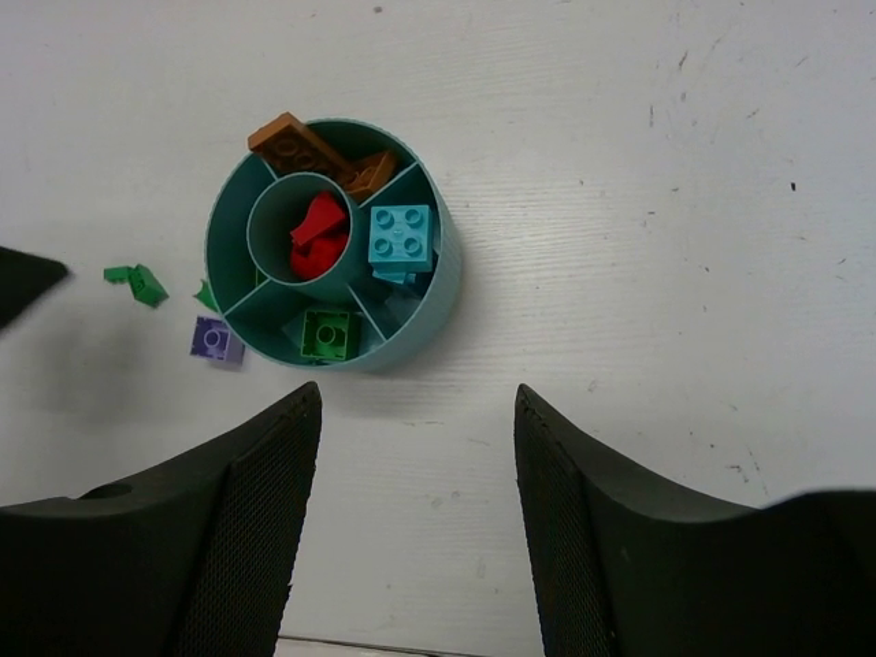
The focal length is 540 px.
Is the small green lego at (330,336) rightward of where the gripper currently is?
no
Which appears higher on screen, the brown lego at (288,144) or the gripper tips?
the brown lego at (288,144)
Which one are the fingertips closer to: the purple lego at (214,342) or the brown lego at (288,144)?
brown lego
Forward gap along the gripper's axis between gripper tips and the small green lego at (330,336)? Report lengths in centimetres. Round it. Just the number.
15
